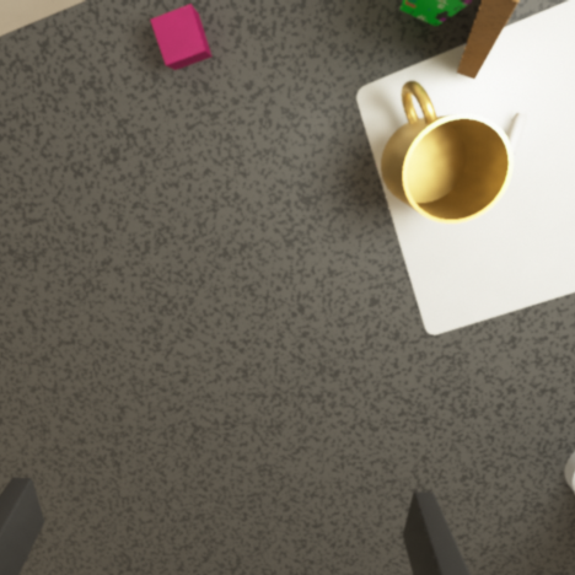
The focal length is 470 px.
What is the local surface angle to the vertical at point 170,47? Approx. 90 deg.
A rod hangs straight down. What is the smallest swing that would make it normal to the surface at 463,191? Approx. 90 deg.
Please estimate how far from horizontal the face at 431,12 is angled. Approx. 90 deg.
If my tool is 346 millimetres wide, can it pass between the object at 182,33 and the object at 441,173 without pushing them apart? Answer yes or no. No.
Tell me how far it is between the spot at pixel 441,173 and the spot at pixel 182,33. Approx. 285 millimetres.
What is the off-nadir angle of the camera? Approx. 19 deg.
